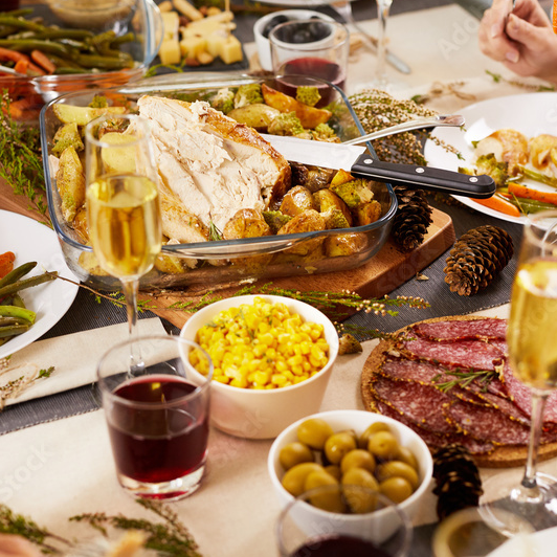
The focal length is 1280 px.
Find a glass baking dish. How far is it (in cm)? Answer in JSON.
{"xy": [219, 251], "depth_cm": 109.6}
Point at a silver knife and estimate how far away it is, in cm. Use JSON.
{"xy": [379, 169], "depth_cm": 114.4}
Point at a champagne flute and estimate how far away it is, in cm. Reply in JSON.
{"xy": [547, 352], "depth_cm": 85.2}
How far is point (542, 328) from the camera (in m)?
0.844
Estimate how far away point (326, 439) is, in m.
0.931
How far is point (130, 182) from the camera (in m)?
0.953
